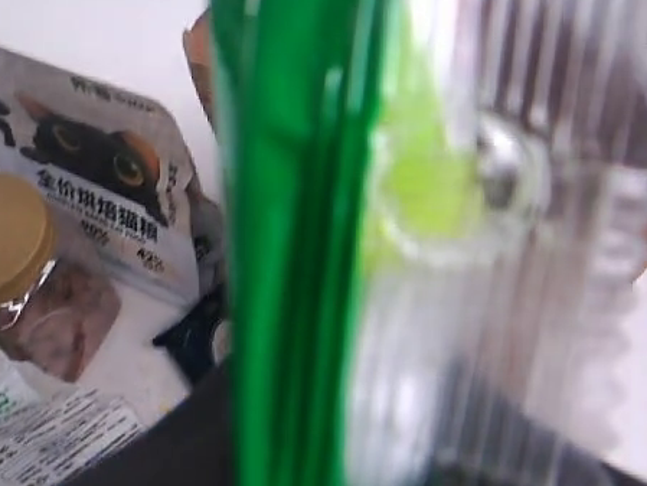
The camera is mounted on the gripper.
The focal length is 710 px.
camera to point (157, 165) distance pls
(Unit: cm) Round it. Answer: 50 centimeters
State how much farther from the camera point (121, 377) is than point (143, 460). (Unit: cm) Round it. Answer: 52 centimeters
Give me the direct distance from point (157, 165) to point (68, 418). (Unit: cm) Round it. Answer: 20 centimeters
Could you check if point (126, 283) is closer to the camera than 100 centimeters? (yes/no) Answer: yes
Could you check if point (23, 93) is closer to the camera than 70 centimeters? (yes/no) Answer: yes
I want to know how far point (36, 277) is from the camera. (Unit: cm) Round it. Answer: 47 centimeters
